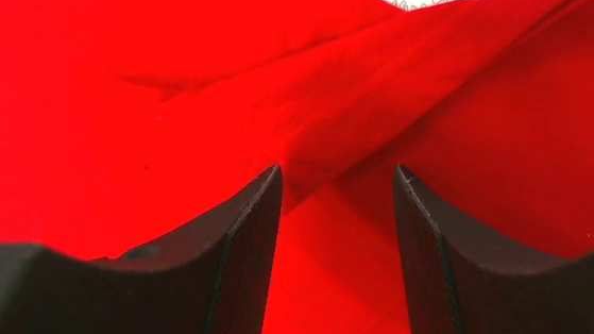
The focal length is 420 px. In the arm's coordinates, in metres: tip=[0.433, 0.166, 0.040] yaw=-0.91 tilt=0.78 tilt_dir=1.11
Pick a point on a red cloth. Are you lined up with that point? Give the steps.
Red cloth: at (181, 56)
Where the gripper would land, going straight down: (350, 164)
Offset right in the image ≈ -0.084 m
Offset up in the image ≈ 0.040 m
Image right, in the arm's axes = (cos(yaw), sin(yaw)) = (cos(-0.91), sin(-0.91)) = (0.614, -0.790)
Image up, in the arm's axes = (-sin(yaw), cos(yaw)) = (0.790, 0.614)
Move = offset right × image right + offset up × image up = -0.084 × (0.614, -0.790) + 0.040 × (0.790, 0.614) = (-0.020, 0.091) m
Target = tip + move = (0.433, 0.166) + (-0.020, 0.091) = (0.413, 0.257) m
Distance to move = √((-0.020)² + 0.091²) = 0.093 m
Lined up (within 0.02 m)? 0.093 ≥ 0.02, so no
